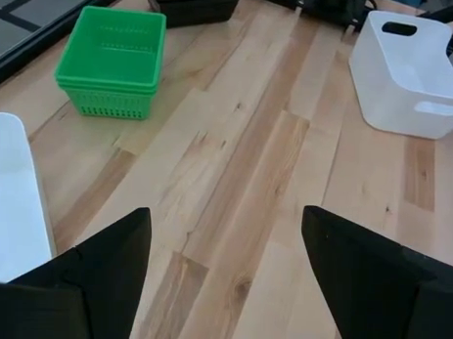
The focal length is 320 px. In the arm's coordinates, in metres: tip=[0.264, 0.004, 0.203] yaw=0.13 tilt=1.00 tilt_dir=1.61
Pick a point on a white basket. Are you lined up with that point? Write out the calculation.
White basket: pixel (417, 103)
Where the gripper would land if lowered vertically: (173, 333)
Error right in the image ≈ 0.300 m
Error up in the image ≈ 0.265 m
Image right, in the arm's axes = (cos(yaw), sin(yaw)) = (cos(0.13), sin(0.13)) = (0.992, 0.130)
Image up, in the arm's axes = (-sin(yaw), cos(yaw)) = (-0.130, 0.992)
Move = error right × image right + error up × image up = 0.300 × (0.992, 0.130) + 0.265 × (-0.130, 0.992) = (0.263, 0.302) m
New position = tip + move = (0.264, 0.004) + (0.263, 0.302) = (0.527, 0.306) m
Length of the move = √(0.263² + 0.302²) = 0.400 m
Lined up (within 0.02 m)? 0.400 ≥ 0.02, so no
